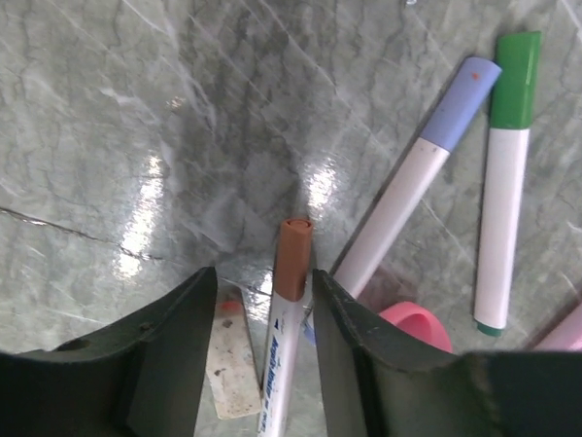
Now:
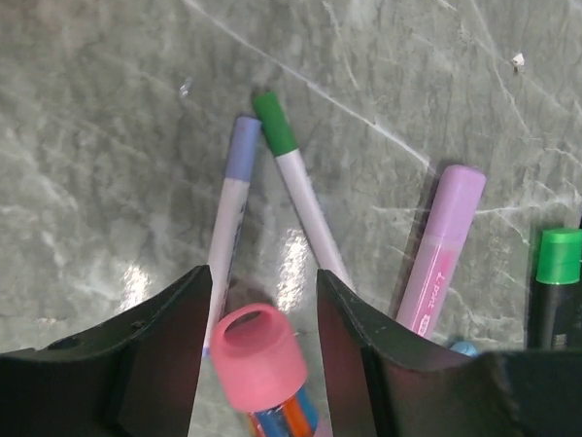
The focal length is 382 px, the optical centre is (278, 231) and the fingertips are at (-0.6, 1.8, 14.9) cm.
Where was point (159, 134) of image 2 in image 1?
[356, 50]
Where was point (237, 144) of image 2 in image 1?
[458, 97]
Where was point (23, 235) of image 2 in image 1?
[136, 140]
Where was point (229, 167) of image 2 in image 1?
[431, 127]
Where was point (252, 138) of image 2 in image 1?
[482, 95]
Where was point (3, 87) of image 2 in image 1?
out of view
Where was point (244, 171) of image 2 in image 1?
[454, 139]
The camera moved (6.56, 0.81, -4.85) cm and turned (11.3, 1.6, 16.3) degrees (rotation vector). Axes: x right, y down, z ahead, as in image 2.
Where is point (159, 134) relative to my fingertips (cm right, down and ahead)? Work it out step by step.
Match in image 1: (356, 50)
Lens distortion: small
Without the rotation = (356, 50) rotated by (-11.3, -1.6, -16.3) degrees = (300, 123)
Shift in x = 300 - 159 = 141 px
Pixels from centre = 300 - 278 = 22 px
Depth = (focal length * move right - pixels from centre * move ahead) / shift = (382 * 6.56 - 22 * (-4.85)) / 141 = (2505.92 - (-106.7)) / 141 = 2612.62 / 141 = 18.5 cm
Right of the camera = (x - centre x) * depth / focal length = (159 - 278) * 18.5 / 382 = -5.8 cm
Down from the camera = (y - centre y) * depth / focal length = (134 - 231) * 18.5 / 382 = -4.7 cm
From the fingertips = (right, down, depth) - fingertips = (-5.8, -4.7, 18.5) - (-0.6, 1.8, 14.9) = (-5.2, -6.5, 3.6) cm
Between the fingers? no
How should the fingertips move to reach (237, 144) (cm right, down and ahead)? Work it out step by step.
Match in image 1: (458, 97)
Lens distortion: small
Without the rotation = (458, 97) rotated by (-11.3, -1.6, -16.3) degrees = (404, 137)
Shift in x = 404 - 237 = 167 px
Pixels from centre = 404 - 278 = 126 px
Depth = (focal length * move right - pixels from centre * move ahead) / shift = (382 * 6.56 - 126 * (-4.85)) / 167 = (2505.92 - (-611.1)) / 167 = 3117.02 / 167 = 18.7 cm
Right of the camera = (x - centre x) * depth / focal length = (237 - 278) * 18.7 / 382 = -2.0 cm
Down from the camera = (y - centre y) * depth / focal length = (144 - 231) * 18.7 / 382 = -4.3 cm
From the fingertips = (right, down, depth) - fingertips = (-2.0, -4.3, 18.7) - (-0.6, 1.8, 14.9) = (-1.4, -6.1, 3.8) cm
Between the fingers? no
